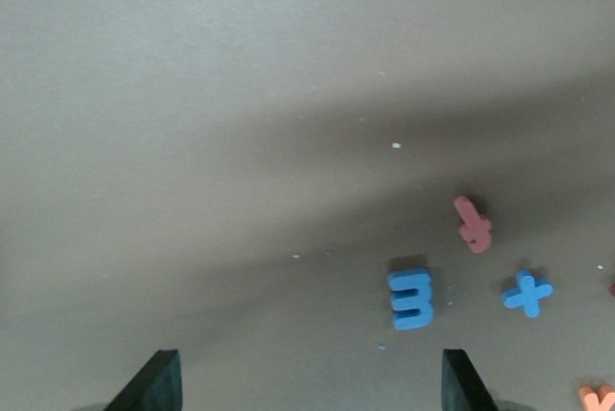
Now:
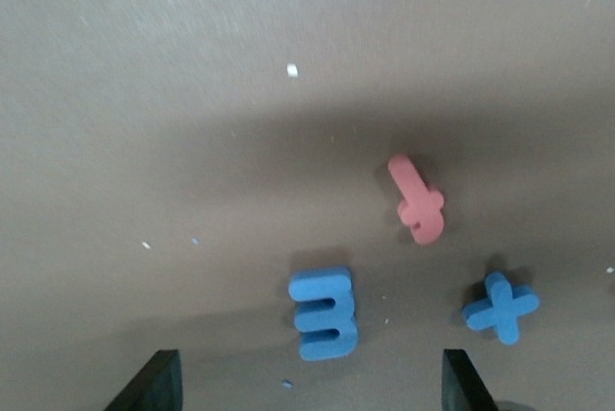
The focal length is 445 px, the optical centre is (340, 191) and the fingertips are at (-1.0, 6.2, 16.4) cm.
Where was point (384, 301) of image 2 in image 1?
[449, 290]
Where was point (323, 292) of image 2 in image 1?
[411, 285]
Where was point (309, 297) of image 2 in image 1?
[401, 288]
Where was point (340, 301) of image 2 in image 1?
[422, 290]
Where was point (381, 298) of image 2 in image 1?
[447, 288]
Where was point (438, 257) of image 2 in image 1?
[486, 259]
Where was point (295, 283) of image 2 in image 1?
[392, 279]
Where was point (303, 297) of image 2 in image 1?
[397, 288]
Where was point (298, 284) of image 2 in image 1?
[394, 280]
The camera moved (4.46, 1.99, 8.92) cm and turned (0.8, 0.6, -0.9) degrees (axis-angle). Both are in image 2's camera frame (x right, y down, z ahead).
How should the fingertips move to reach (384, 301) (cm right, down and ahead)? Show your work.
Match in image 1: (449, 290)
Lens distortion: small
Corrected for the turn = (449, 290) rotated by (-0.8, -0.6, 0.9) degrees = (443, 298)
Parallax in x = 443 - 384 = 59 px
Pixels from centre = 443 - 340 = 103 px
Depth = (focal length * move right - pixels from centre * move ahead) / parallax = (445 * 4.46 - 103 * 8.92) / 59 = (1984.7 - 918.76) / 59 = 1065.94 / 59 = 18.1 cm
Right of the camera = (x - centre x) * depth / focal length = (384 - 340) * 18.1 / 445 = 1.8 cm
Down from the camera = (y - centre y) * depth / focal length = (301 - 191) * 18.1 / 445 = 4.5 cm
Offset = (right, down, depth) - fingertips = (1.8, 4.5, 18.1) - (-1.0, 6.2, 16.4) = (2.8, -1.7, 1.7) cm
Is that point where the fingertips would close? no
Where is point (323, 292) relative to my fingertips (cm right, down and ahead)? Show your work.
Match in image 1: (411, 285)
Lens distortion: small
Corrected for the turn = (411, 285) rotated by (-0.8, -0.6, 0.9) degrees = (405, 292)
Parallax in x = 405 - 323 = 82 px
Pixels from centre = 405 - 340 = 65 px
Depth = (focal length * move right - pixels from centre * move ahead) / parallax = (445 * 4.46 - 65 * 8.92) / 82 = (1984.7 - 579.8) / 82 = 1404.9 / 82 = 17.1 cm
Right of the camera = (x - centre x) * depth / focal length = (323 - 340) * 17.1 / 445 = -0.7 cm
Down from the camera = (y - centre y) * depth / focal length = (292 - 191) * 17.1 / 445 = 3.9 cm
Offset = (right, down, depth) - fingertips = (-0.7, 3.9, 17.1) - (-1.0, 6.2, 16.4) = (0.3, -2.3, 0.7) cm
Is that point where the fingertips would close? no
